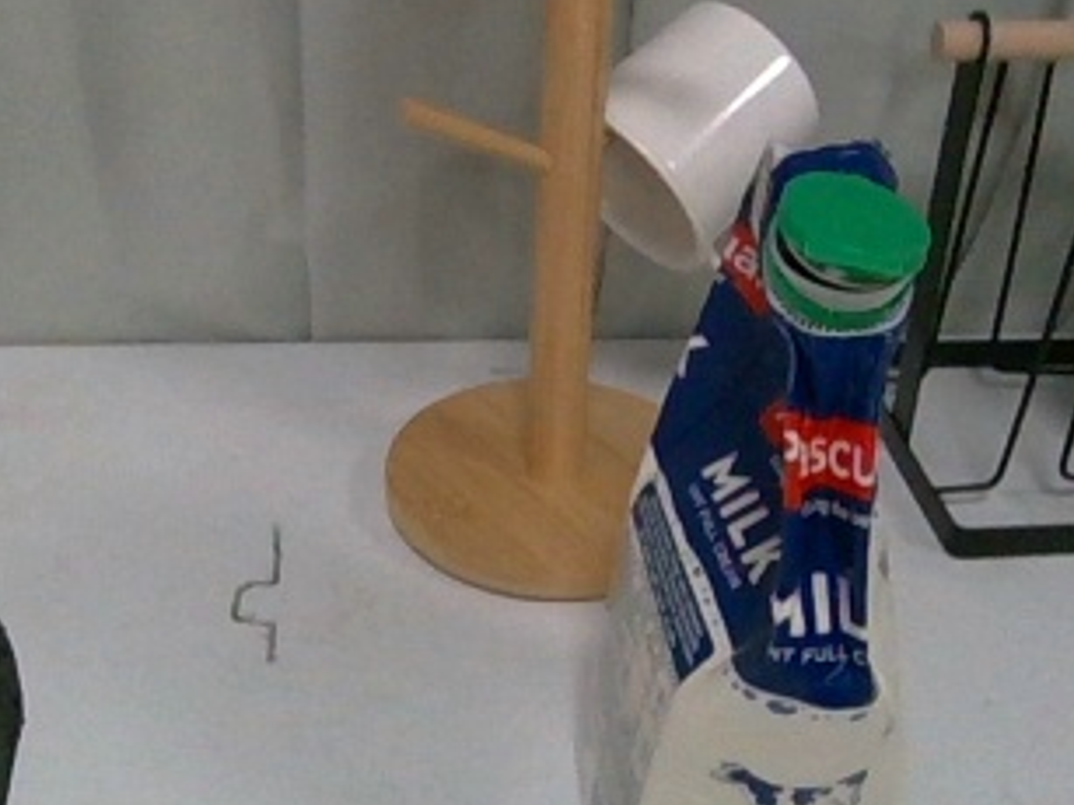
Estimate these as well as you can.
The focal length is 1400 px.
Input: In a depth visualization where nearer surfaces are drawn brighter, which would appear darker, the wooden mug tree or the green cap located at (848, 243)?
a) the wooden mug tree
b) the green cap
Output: a)
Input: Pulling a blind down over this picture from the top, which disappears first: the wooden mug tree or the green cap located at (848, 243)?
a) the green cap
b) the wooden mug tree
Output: a)
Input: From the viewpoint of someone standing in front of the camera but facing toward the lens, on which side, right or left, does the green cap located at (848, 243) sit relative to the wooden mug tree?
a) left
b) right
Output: a)
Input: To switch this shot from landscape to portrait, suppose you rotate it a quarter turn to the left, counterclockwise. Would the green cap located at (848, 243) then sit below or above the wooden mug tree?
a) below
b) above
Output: b)
